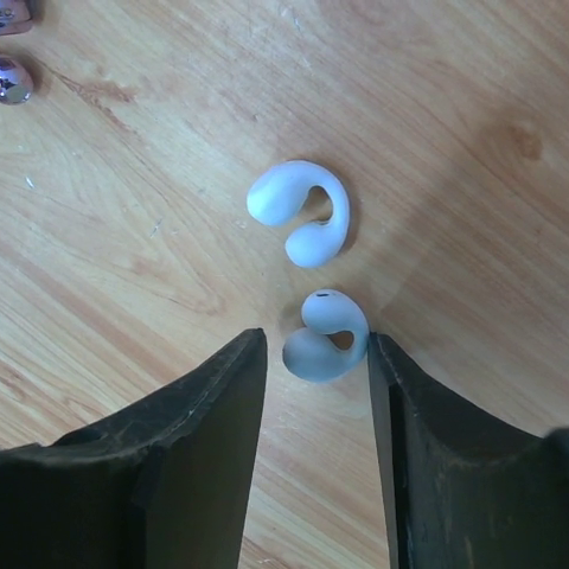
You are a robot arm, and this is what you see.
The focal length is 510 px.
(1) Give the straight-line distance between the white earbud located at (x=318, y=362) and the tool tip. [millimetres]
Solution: 6 mm
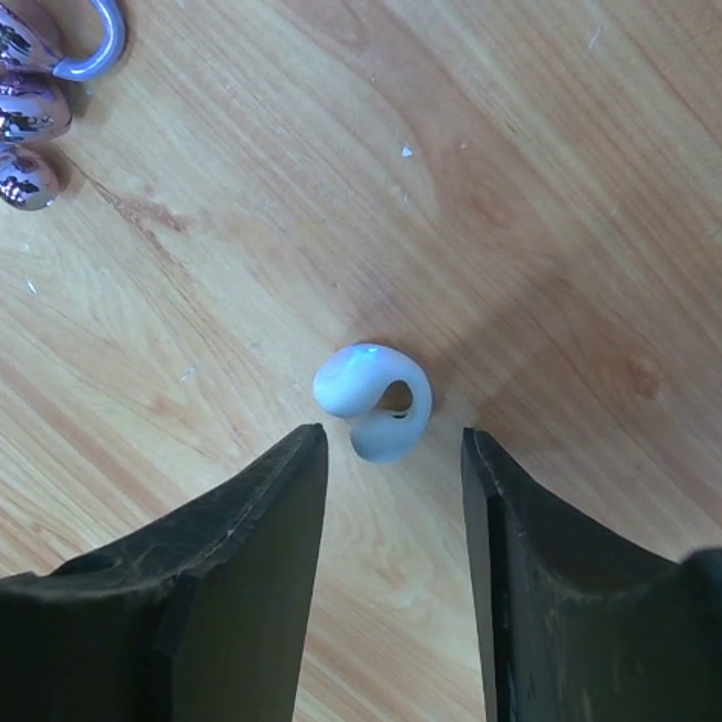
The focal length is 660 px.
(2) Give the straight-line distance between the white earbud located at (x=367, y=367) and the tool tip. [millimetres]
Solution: 21 mm
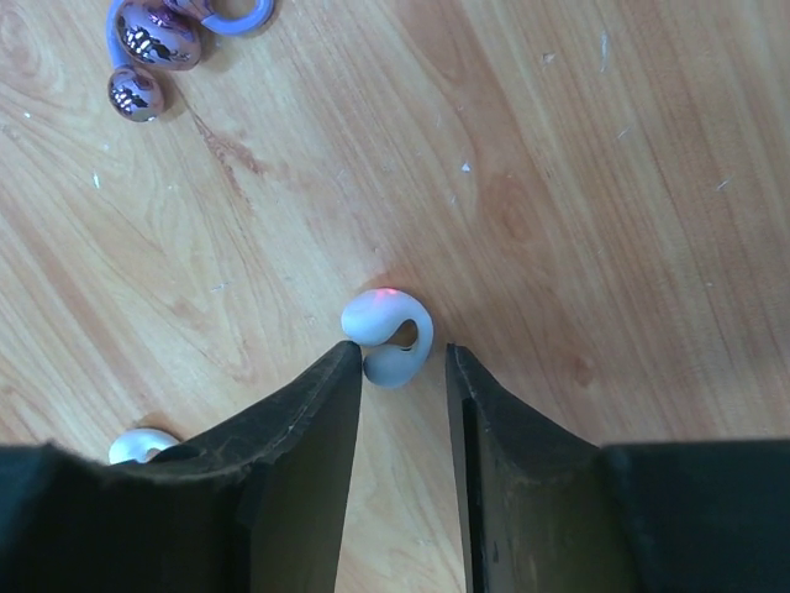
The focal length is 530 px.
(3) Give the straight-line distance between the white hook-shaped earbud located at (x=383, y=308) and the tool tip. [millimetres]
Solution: 16 mm
